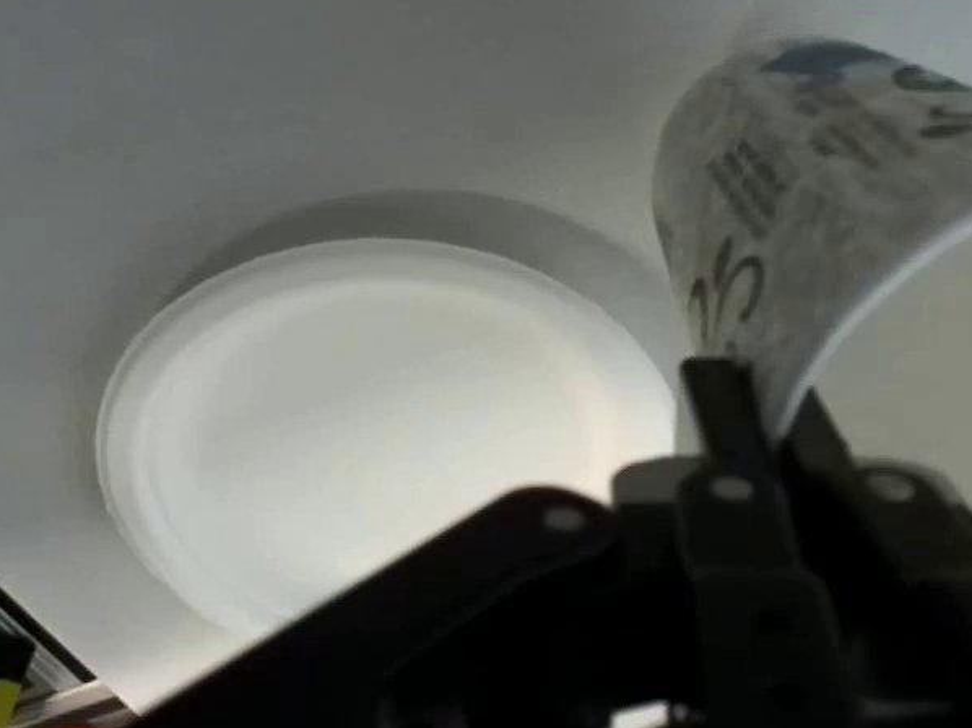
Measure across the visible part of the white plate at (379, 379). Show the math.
Physical span ≈ 14.2 cm
Edges: (110, 505), (601, 311)
Span in the image = sqrt((601 - 110)^2 + (505 - 311)^2) = 528 px
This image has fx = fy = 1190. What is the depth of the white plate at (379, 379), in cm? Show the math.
Distance from the camera = focal length * physical span / span in the image = 1190 * 14.2 / 528 = 32.0 cm
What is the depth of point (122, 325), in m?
0.296
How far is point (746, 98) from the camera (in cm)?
20.8
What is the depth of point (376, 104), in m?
0.264
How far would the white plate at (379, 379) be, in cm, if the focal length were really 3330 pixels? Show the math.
Distance from the camera = focal length * physical span / span in the image = 3330 * 14.2 / 528 = 89.6 cm
